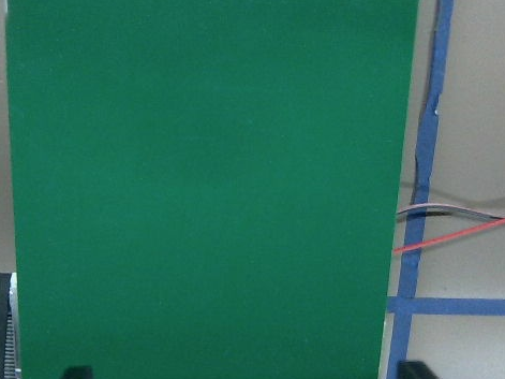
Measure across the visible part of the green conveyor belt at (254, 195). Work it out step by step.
Physical span ~ 14.7 cm
Endpoints: (14, 195), (396, 195)
Span in the image = 396 - 14 = 382 px
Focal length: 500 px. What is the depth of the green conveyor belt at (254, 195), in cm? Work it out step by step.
Distance from the camera = focal length * physical span / span in the image = 500 * 14.7 / 382 = 19.2 cm
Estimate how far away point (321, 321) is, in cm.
20.4
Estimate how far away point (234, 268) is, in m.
0.200
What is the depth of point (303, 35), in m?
0.182
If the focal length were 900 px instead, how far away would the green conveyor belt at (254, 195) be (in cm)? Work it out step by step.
Distance from the camera = focal length * physical span / span in the image = 900 * 14.7 / 382 = 34.6 cm
